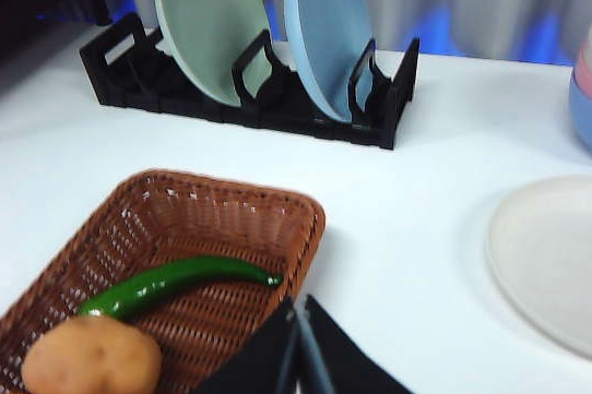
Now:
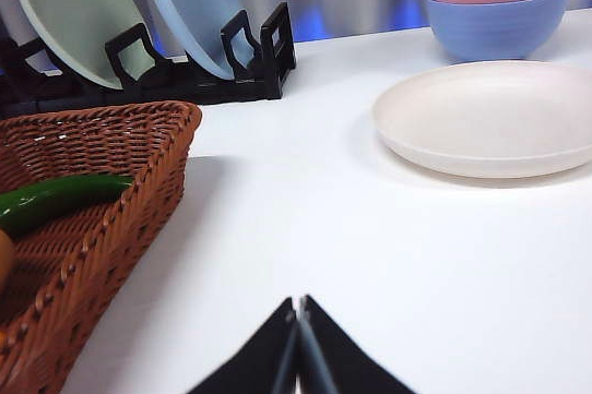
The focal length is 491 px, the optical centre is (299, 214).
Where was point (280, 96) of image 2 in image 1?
[393, 147]
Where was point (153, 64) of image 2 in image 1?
[270, 72]
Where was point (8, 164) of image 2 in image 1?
[145, 215]
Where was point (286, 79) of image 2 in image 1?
[401, 118]
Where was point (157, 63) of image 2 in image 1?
[274, 71]
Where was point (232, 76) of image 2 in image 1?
[348, 121]
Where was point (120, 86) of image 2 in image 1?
[239, 104]
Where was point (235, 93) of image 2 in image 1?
[348, 133]
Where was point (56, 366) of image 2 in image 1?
out of view
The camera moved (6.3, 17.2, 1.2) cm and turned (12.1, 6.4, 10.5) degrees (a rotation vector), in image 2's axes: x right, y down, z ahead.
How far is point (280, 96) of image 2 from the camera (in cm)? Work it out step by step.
Match in image 1: (393, 147)
Lens distortion: small
With the camera's turn undone = (393, 147) rotated by (-12.1, -6.4, -10.5) degrees = (333, 240)
Shift in y = 240 - 96 = 144 px
Pixels from centre = 240 - 214 = 26 px
Depth = (focal length · move down - pixels from centre · move ahead) / shift = (491 · 17.2 - 26 · 1.2) / 144 = (8445.2 - 31.2) / 144 = 8414 / 144 = 58.4 cm
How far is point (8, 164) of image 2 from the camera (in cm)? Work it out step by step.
Match in image 1: (145, 215)
Lens distortion: small
With the camera's turn undone = (145, 215) rotated by (-12.1, -6.4, -10.5) degrees = (90, 358)
Shift in y = 358 - 164 = 194 px
Pixels from centre = 358 - 214 = 144 px
Depth = (focal length · move down - pixels from centre · move ahead) / shift = (491 · 17.2 - 144 · 1.2) / 194 = (8445.2 - 172.8) / 194 = 8272.4 / 194 = 42.6 cm
